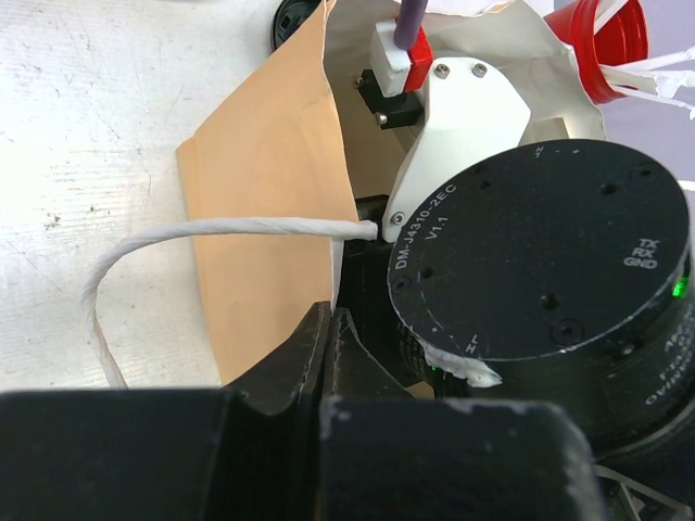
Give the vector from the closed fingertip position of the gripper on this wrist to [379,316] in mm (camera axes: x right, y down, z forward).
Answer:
(21, 6, 45)

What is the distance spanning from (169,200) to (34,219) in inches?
3.66

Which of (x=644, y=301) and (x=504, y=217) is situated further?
(x=504, y=217)

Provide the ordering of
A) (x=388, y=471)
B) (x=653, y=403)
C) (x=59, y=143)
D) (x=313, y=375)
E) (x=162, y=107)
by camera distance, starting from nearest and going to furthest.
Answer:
(x=388, y=471) → (x=313, y=375) → (x=653, y=403) → (x=59, y=143) → (x=162, y=107)

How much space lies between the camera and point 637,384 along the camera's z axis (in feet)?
0.34

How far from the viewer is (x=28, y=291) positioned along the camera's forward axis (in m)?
0.30

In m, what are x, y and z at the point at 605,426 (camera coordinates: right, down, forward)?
(0.069, 0.042, 0.112)

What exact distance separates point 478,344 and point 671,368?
4.8 cm

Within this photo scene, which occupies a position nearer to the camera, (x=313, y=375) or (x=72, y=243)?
(x=313, y=375)

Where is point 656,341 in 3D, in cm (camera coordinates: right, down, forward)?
(7.2, 1.8, 9.8)

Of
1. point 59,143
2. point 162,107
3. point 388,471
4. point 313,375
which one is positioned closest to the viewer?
point 388,471

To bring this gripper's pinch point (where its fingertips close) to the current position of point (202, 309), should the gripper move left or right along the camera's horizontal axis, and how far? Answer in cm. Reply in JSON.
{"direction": "left", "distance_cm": 11.6}

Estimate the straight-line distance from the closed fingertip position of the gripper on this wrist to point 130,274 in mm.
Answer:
245

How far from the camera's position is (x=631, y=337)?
0.09 meters

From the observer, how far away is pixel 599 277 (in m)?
0.10

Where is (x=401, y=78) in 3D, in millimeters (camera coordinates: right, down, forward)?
(21, -69, 157)

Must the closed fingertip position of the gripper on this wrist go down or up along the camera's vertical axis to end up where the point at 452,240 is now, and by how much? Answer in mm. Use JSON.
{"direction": "up", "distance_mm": 25}

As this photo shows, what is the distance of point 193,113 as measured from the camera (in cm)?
35.2

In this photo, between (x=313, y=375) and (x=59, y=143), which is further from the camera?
(x=59, y=143)

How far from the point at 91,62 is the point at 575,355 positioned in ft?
1.20

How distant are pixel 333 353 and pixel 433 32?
167 mm

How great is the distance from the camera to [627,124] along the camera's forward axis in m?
0.58

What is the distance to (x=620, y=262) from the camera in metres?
0.10

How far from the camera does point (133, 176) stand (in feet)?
1.08

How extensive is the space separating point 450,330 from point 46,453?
0.317ft

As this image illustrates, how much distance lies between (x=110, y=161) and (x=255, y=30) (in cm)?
17.2

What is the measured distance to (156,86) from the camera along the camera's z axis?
33.7cm
